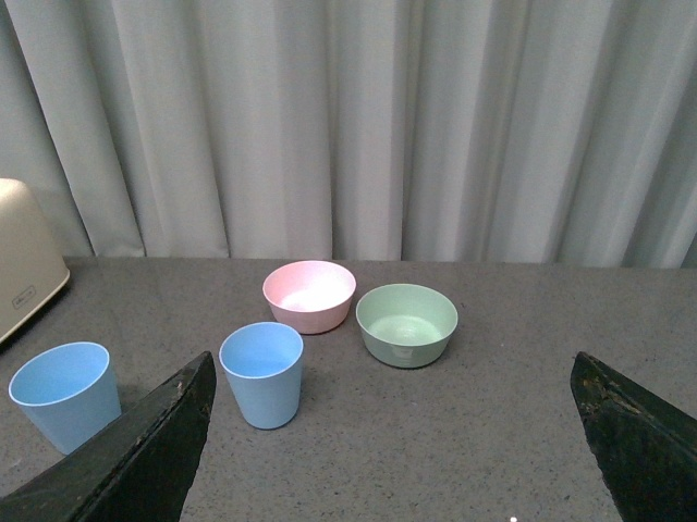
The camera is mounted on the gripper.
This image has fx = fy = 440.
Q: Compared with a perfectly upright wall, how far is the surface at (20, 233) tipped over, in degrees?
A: around 1°
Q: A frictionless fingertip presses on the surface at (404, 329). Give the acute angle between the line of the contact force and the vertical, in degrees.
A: around 9°
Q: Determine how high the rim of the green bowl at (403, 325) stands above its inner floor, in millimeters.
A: around 43 millimeters
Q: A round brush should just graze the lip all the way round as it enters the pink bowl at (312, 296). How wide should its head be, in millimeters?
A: around 115 millimeters
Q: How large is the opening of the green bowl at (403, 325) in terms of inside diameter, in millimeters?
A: around 113 millimeters
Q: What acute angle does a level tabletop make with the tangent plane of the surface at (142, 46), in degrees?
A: around 84°
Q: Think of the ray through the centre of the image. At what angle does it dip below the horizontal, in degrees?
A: around 29°
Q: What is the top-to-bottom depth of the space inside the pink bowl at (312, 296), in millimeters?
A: around 46 millimeters
